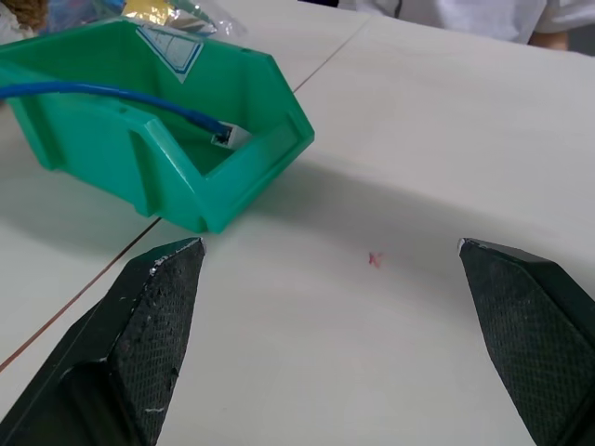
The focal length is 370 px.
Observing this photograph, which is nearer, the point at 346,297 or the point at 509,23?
the point at 346,297

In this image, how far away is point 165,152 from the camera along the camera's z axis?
0.170 metres

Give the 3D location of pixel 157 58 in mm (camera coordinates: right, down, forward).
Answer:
(-104, -124, 270)

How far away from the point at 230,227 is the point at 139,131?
80 millimetres

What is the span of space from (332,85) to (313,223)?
0.215m

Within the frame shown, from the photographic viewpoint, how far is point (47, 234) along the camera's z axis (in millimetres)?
210

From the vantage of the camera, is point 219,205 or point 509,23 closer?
point 219,205

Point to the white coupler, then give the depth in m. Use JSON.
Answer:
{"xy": [229, 137], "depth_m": 0.257}

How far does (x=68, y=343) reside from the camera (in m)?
0.059

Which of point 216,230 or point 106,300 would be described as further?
point 216,230

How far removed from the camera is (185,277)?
8.7 centimetres

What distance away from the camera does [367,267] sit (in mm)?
210

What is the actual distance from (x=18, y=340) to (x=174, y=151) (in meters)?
0.112

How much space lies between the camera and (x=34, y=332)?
16.9 centimetres

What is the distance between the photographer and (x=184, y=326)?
0.084 metres

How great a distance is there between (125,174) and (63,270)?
2.41 inches

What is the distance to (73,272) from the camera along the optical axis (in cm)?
19.3

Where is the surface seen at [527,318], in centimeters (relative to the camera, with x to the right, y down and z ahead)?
(4.6, 1.9, 7.2)

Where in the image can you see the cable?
(112, 93)
